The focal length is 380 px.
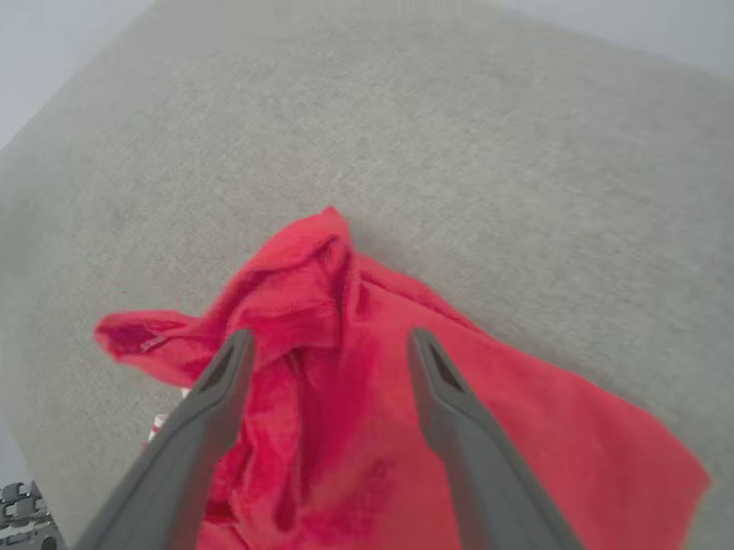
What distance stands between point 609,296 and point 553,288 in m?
0.023

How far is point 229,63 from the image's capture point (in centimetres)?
31.8

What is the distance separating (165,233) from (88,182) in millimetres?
122

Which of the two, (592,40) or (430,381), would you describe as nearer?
(430,381)

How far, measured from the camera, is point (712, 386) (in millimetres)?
161

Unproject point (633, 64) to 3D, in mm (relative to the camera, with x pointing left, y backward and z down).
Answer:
(-162, -243, -129)

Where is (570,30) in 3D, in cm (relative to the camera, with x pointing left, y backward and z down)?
(-13.8, -26.6, -16.6)

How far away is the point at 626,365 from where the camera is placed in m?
0.168

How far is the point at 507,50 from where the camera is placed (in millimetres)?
264

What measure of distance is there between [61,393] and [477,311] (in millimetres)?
275

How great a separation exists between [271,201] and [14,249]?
0.867ft

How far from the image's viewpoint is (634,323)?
0.571ft

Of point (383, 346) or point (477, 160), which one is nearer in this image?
point (383, 346)

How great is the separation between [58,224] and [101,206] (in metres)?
0.050

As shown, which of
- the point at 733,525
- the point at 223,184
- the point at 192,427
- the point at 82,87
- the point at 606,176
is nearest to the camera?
the point at 192,427

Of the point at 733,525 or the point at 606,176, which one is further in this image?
the point at 606,176

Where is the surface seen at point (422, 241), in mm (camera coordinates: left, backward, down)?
(-29, -205, -17)

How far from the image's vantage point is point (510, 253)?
0.638ft

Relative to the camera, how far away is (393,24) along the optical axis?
0.298 meters

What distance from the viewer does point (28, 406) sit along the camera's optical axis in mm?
242

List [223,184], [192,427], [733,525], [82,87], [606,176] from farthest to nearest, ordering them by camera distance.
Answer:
[82,87], [223,184], [606,176], [733,525], [192,427]

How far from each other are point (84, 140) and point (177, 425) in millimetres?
379

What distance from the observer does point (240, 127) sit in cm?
27.4
